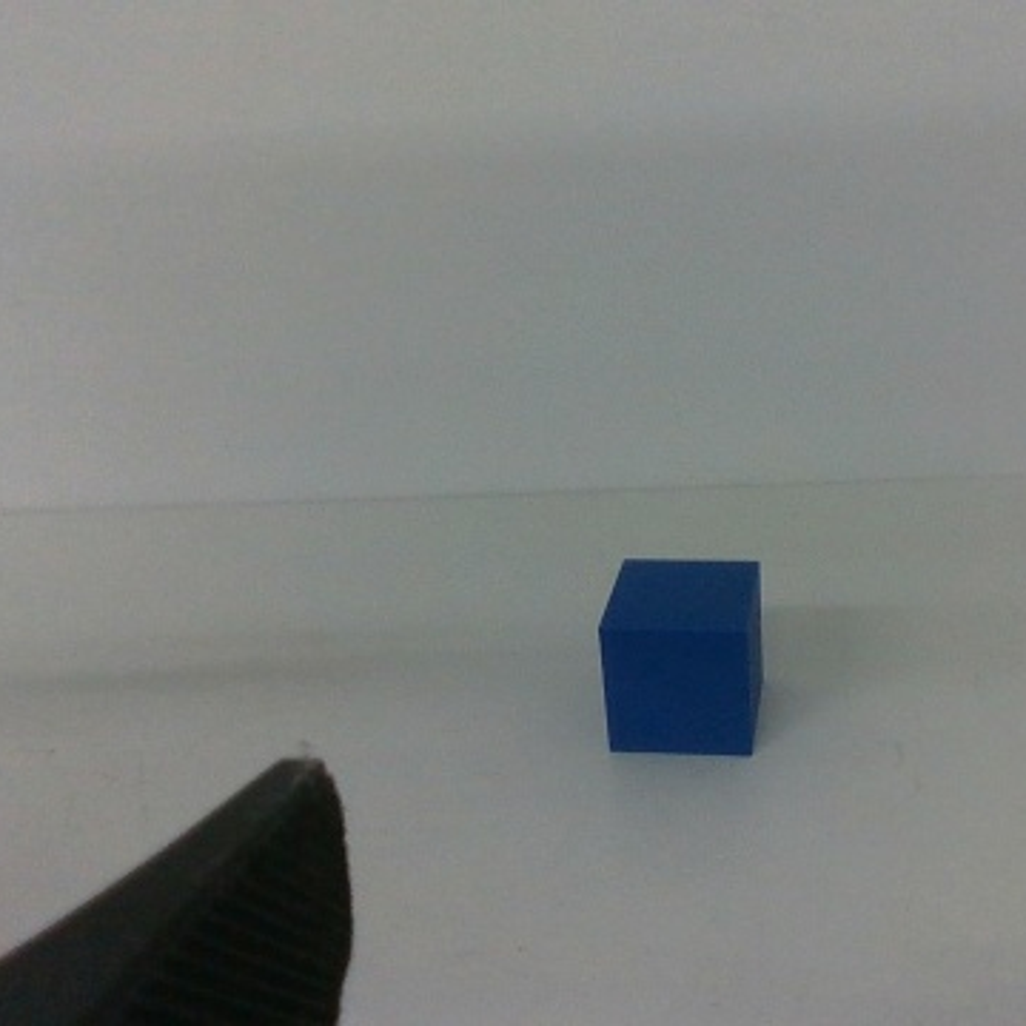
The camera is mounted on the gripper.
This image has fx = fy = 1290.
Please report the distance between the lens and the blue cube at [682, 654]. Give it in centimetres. Depth: 42.4 centimetres.
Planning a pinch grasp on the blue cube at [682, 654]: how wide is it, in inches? Something like 2.0 inches.
